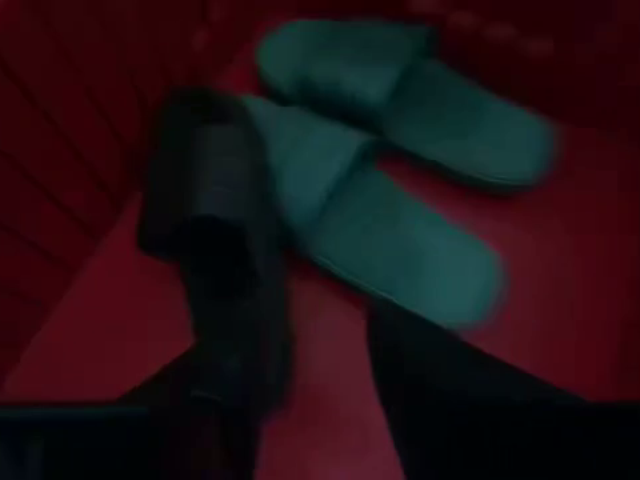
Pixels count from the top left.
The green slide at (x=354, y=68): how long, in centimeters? My estimate is 24.6 centimeters.
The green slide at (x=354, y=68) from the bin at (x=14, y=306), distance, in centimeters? Roughly 30.7 centimeters.
